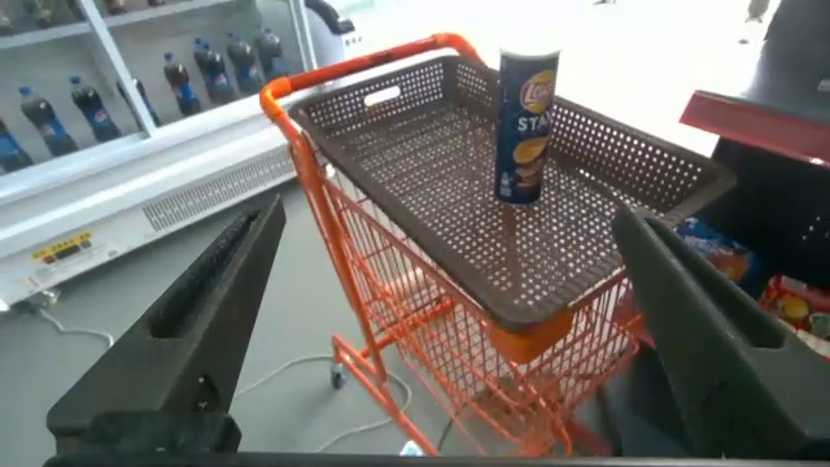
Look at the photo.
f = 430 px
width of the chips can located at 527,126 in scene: 5.0 cm
